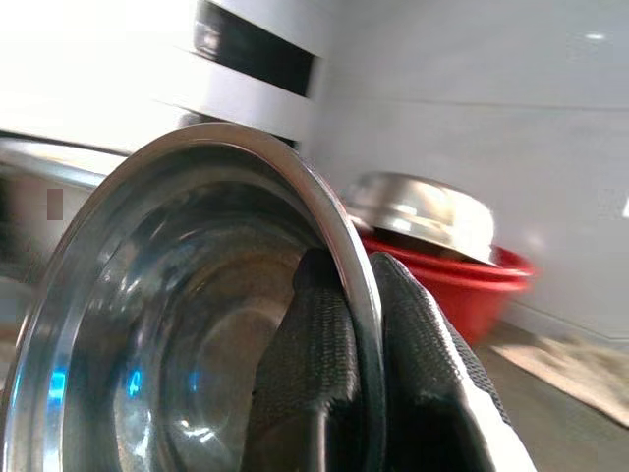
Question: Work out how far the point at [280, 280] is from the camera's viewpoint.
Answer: Roughly 5.1 inches

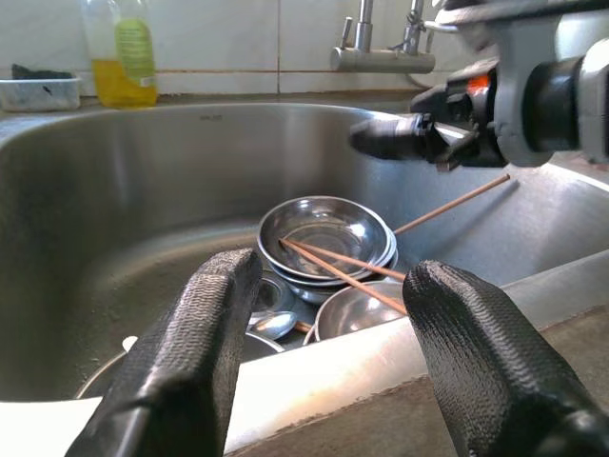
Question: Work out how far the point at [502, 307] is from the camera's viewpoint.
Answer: Roughly 2.9 inches

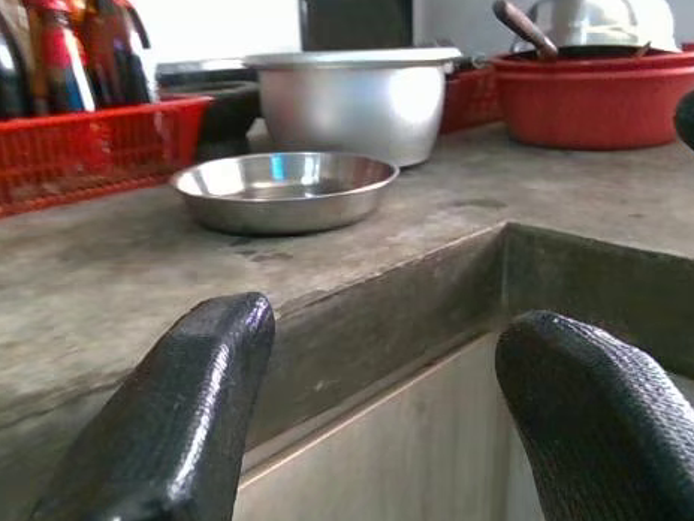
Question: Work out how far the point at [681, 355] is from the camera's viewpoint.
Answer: Roughly 16.0 inches

